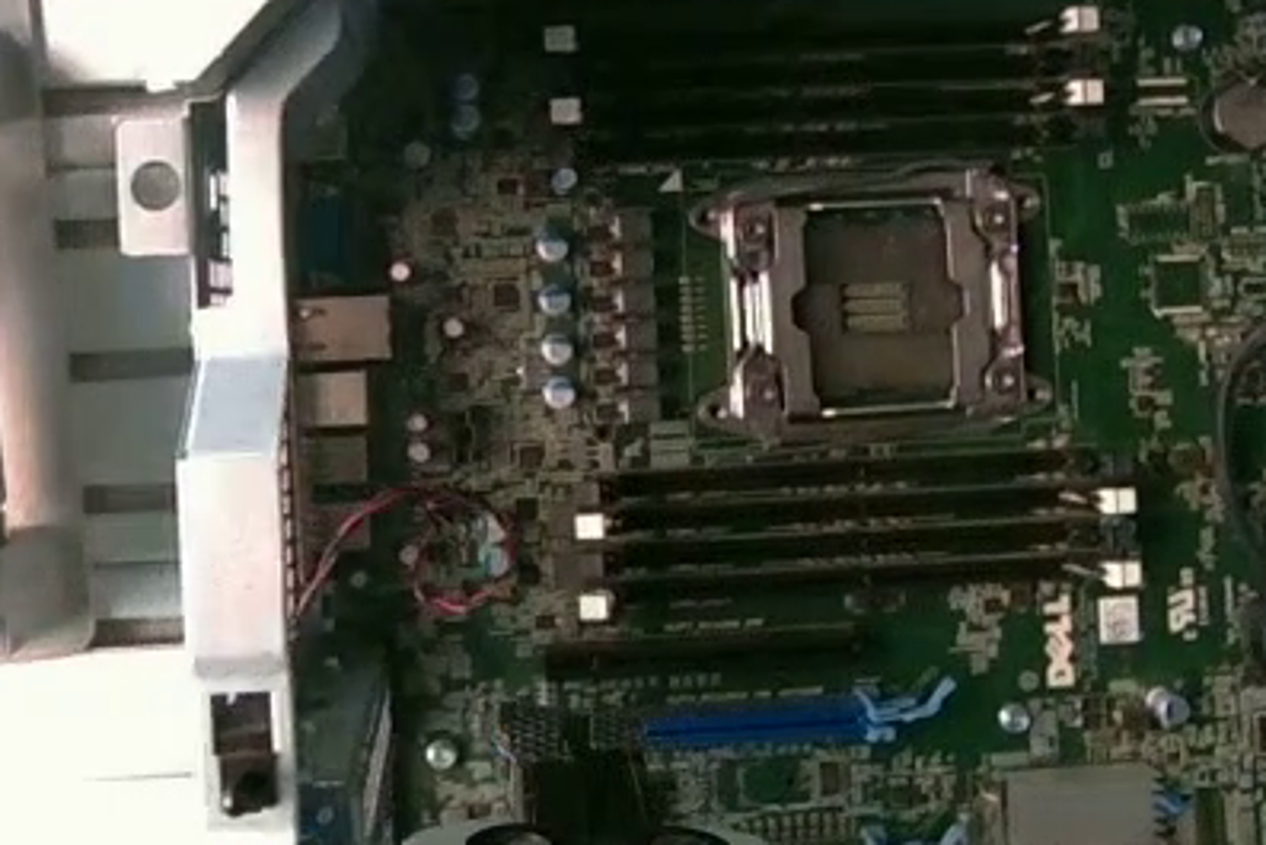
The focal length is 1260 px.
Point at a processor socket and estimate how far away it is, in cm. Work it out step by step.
Position in the image: (875, 282)
Endpoints: (731, 308), (1018, 299)
Span in pixels = √((1018 − 731)² + (308 − 299)²) = 287 px
Actual span ≈ 8.4 cm
Depth = focal length × actual span ÷ span in pixels = 1260 × 8.4 ÷ 287 = 36.9 cm
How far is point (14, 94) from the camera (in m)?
0.37
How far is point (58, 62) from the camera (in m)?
0.38
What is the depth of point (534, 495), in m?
0.36
